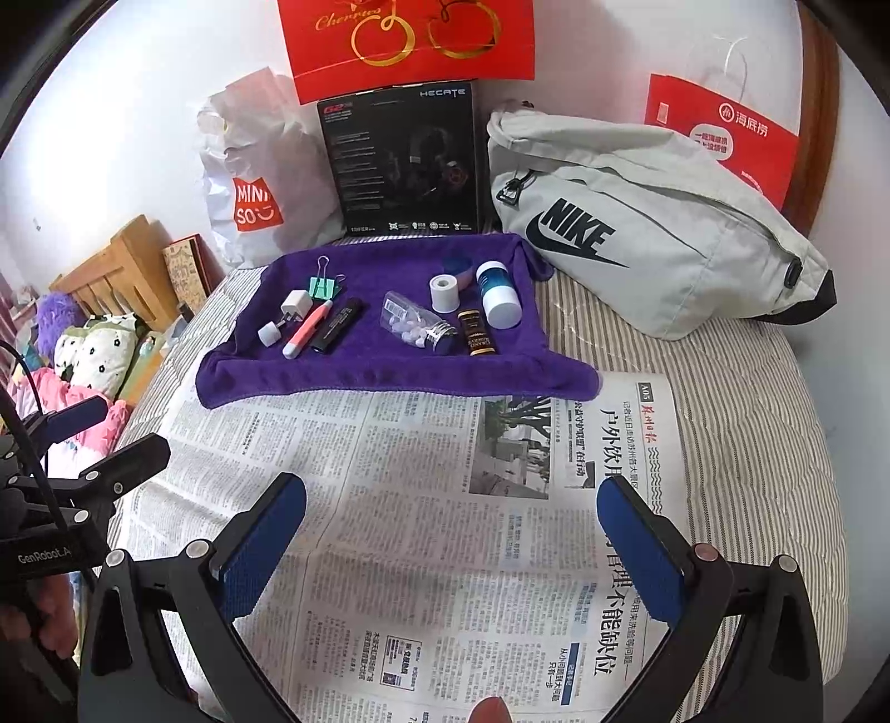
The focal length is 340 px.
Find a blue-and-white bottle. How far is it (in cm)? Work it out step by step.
Pixel: (498, 293)
Opposite edges: (481, 299), (516, 291)
Size in pixels = sqrt((516 - 481)**2 + (299 - 291)**2) = 36 px
Physical size ~ 3.5 cm
Depth = focal length * physical size / size in pixels = 340 * 3.5 / 36 = 33.1 cm
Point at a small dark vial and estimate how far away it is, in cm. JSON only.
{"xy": [475, 333], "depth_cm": 32.0}
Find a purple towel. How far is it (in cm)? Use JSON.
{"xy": [389, 367], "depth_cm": 28.0}
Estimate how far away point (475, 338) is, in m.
0.317
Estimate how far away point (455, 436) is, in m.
0.273
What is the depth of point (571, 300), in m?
0.367
